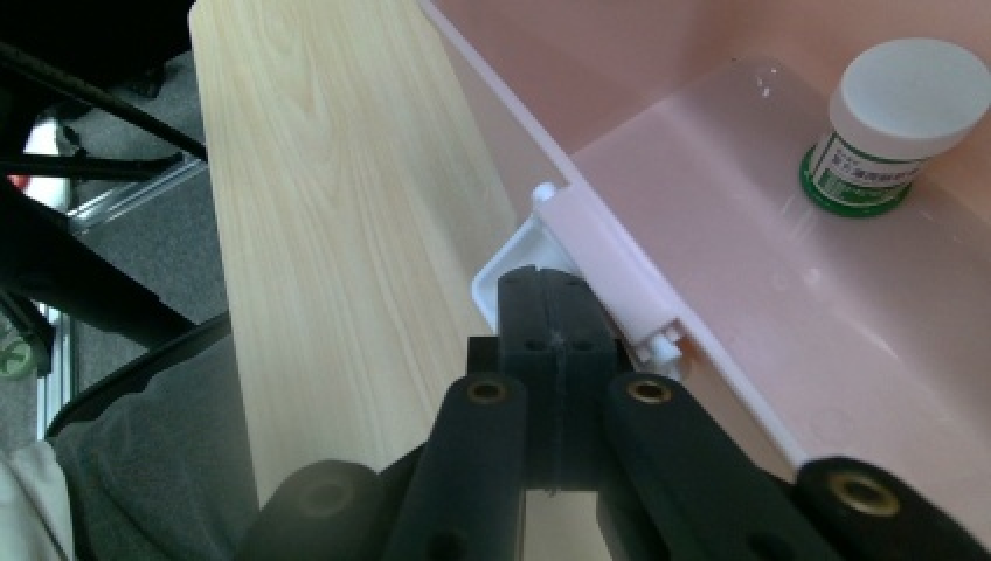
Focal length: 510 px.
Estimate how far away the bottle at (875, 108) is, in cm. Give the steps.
Physical size: about 3.7 cm
Opposite edges: (842, 77), (926, 158)
Size in pixels = sqrt((926 - 842)^2 + (158 - 77)^2) = 117 px
Distance from the camera = focal length * physical size / size in pixels = 510 * 3.7 / 117 = 16.1 cm
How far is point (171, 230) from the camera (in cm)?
121.4
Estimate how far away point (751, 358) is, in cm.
19.4
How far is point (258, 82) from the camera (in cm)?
33.3
